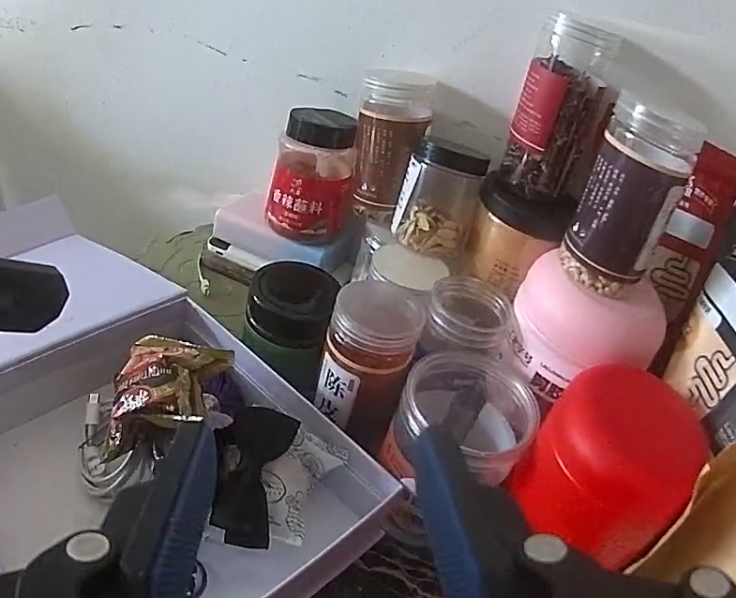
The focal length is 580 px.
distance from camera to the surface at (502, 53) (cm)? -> 42.1 cm
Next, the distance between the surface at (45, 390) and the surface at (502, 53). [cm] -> 43.1 cm
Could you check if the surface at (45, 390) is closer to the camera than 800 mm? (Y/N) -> Y
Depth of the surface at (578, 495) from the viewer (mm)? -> 274 mm
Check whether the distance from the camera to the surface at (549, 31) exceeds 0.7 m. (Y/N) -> N
